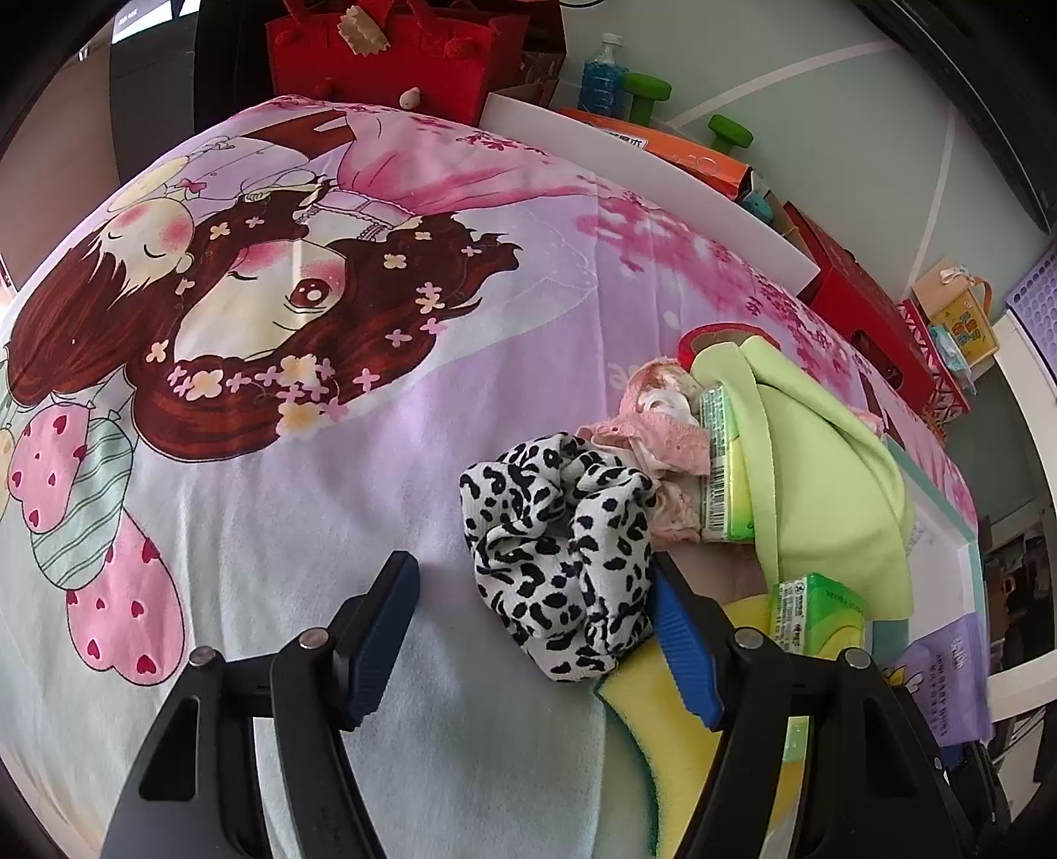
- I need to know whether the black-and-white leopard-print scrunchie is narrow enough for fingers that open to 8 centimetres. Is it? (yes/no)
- yes
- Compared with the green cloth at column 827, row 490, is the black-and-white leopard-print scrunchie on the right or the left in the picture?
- left
